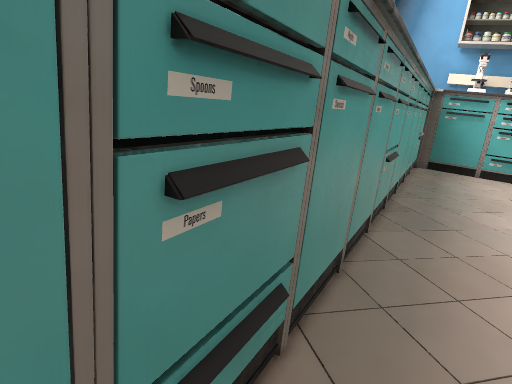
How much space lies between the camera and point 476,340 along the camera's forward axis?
1.00m

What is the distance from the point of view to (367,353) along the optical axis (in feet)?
2.94

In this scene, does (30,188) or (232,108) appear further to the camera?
(232,108)

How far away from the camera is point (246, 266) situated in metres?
0.56

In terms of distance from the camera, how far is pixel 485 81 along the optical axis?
3.89 meters

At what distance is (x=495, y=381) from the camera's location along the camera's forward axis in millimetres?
850

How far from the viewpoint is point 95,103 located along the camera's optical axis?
0.26 metres

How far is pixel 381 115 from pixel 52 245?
4.336 feet

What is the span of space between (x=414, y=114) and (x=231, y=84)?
2532 mm

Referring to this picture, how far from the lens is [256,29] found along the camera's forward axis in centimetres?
43.6

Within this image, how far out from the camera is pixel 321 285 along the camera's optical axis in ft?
3.74

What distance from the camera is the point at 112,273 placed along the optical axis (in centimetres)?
31.6

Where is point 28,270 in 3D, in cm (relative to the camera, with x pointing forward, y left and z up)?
(24.5, 16.1, -5.5)

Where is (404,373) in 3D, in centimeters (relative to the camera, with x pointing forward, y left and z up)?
(84.3, -36.1, -44.1)

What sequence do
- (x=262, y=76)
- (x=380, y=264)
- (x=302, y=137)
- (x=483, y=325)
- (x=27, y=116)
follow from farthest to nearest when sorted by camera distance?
(x=380, y=264) → (x=483, y=325) → (x=302, y=137) → (x=262, y=76) → (x=27, y=116)

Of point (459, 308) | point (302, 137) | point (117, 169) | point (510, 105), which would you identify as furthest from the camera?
point (510, 105)

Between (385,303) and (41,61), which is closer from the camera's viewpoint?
(41,61)

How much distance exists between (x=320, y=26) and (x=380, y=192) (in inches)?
54.42

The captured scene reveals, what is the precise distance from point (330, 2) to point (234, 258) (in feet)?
1.61

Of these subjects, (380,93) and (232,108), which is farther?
(380,93)

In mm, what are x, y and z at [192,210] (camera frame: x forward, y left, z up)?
(401, 73, -21)

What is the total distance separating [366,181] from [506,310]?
640 millimetres

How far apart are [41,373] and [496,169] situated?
14.588 ft
